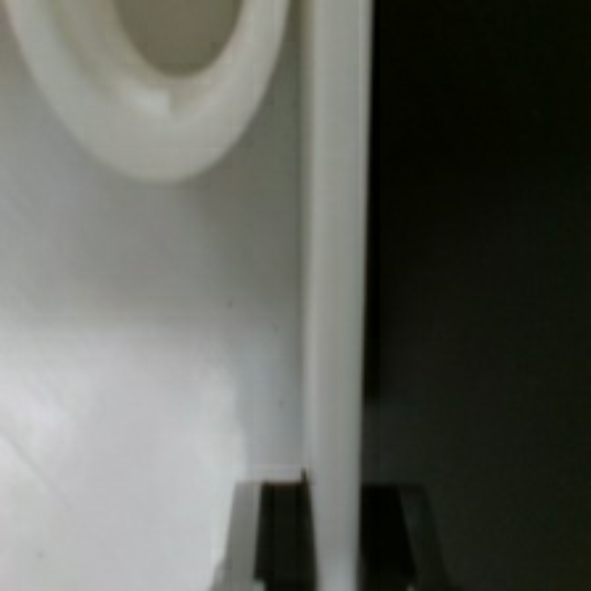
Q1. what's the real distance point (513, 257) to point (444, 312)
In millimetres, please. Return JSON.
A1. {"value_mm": 19}

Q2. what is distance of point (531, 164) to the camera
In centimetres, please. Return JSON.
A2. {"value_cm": 10.5}

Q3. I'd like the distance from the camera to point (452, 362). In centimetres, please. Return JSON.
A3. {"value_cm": 11.4}

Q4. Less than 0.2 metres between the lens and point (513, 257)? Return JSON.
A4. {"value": true}

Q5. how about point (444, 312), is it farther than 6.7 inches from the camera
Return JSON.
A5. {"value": false}

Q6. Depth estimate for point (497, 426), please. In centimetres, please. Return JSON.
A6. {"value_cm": 11.9}

